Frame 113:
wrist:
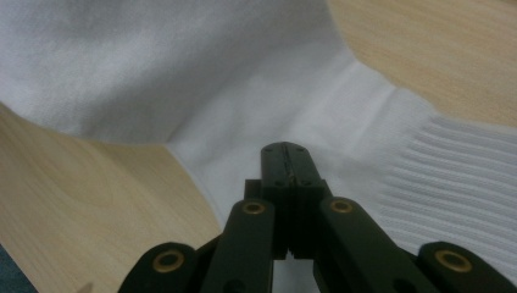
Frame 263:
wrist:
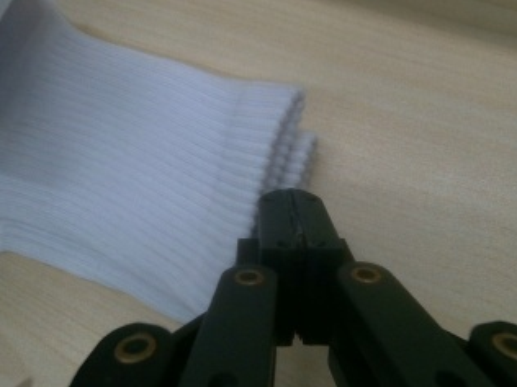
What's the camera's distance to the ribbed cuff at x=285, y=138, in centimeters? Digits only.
9.6
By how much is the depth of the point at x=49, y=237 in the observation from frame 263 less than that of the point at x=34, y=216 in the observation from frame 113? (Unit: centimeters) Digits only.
3.8
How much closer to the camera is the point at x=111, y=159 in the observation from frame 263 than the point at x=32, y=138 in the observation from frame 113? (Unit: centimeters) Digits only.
5.4
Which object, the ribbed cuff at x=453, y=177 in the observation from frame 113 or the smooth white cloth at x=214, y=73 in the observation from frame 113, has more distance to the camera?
smooth white cloth
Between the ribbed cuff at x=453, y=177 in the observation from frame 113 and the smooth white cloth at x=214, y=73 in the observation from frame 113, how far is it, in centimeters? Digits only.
11.0
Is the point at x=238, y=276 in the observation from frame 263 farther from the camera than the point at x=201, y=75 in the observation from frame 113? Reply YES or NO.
NO
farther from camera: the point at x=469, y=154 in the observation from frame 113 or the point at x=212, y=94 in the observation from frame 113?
point at x=212, y=94 in the observation from frame 113
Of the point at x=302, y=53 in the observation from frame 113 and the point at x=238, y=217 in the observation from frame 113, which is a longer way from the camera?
point at x=302, y=53 in the observation from frame 113
